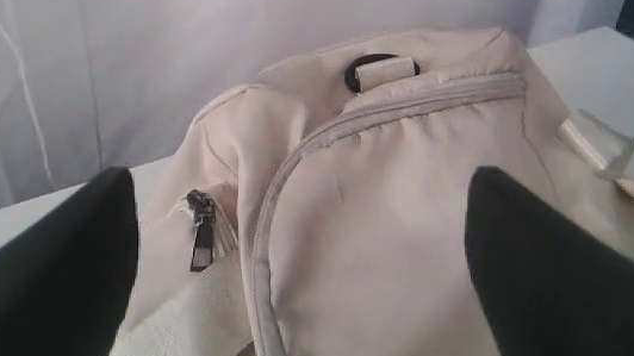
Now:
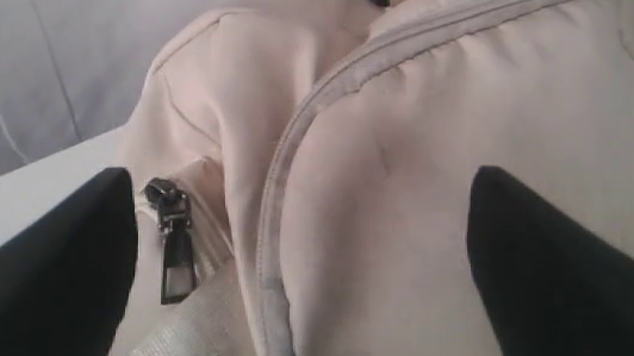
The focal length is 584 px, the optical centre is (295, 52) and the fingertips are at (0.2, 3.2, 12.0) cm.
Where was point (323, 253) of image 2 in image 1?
[297, 244]
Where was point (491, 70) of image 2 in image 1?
[419, 143]
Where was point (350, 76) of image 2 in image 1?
[326, 136]
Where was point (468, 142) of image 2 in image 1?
[398, 187]
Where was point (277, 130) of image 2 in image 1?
[275, 167]
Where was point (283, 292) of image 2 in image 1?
[268, 266]
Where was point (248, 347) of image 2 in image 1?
[242, 302]
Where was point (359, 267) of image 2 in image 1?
[318, 256]
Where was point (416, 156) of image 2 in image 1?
[363, 192]
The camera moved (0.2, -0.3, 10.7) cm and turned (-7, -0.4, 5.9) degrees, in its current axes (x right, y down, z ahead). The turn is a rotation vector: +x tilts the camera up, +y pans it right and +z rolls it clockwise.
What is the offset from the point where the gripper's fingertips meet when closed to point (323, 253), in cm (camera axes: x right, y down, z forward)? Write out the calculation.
Same point in image 1: (297, 244)
Lens distortion: small
With the camera's turn undone = (297, 244) rotated by (7, 0.4, -5.9) degrees = (316, 166)
Disparity in y = 166 - 253 = -87 px
Pixels from centre = 166 - 52 = 114 px
Depth = (focal length * move down - pixels from centre * move ahead) / disparity = (584 * (-0.3) - 114 * 10.7) / (-87) = (-175.2 - 1219.8) / (-87) = -1395 / (-87) = 16.0 cm
Right of the camera = (x - centre x) * depth / focal length = (323 - 295) * 16.0 / 584 = 0.8 cm
Down from the camera = (y - centre y) * depth / focal length = (253 - 52) * 16.0 / 584 = 5.5 cm
Offset = (right, down, depth) - fingertips = (0.8, 5.5, 16.0) - (0.2, 3.2, 12.0) = (0.6, 2.3, 4.0) cm
Between the fingers? no
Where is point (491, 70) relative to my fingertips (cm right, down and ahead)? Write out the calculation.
Same point in image 1: (419, 143)
Lens distortion: small
With the camera's turn undone = (419, 143) rotated by (7, 0.4, -5.9) degrees = (427, 58)
Disparity in x = 427 - 491 = -64 px
Pixels from centre = 427 - 295 = 132 px
Depth = (focal length * move right - pixels from centre * move ahead) / disparity = (584 * 0.2 - 132 * 10.7) / (-64) = (116.8 - 1412.4) / (-64) = -1295.6 / (-64) = 20.2 cm
Right of the camera = (x - centre x) * depth / focal length = (491 - 295) * 20.2 / 584 = 6.8 cm
Down from the camera = (y - centre y) * depth / focal length = (70 - 52) * 20.2 / 584 = 0.6 cm
Offset = (right, down, depth) - fingertips = (6.8, 0.6, 20.2) - (0.2, 3.2, 12.0) = (6.6, -2.6, 8.2) cm
Between the fingers? no
